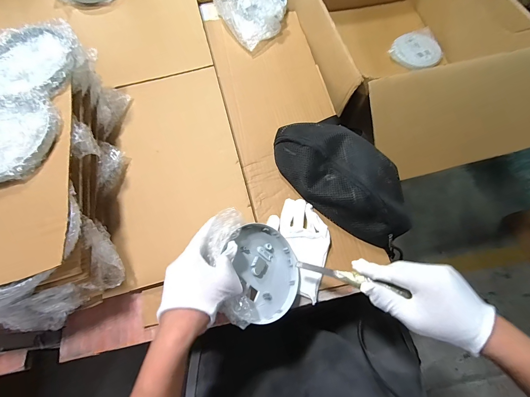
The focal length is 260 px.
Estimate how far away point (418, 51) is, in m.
0.766
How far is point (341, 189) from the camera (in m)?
0.431
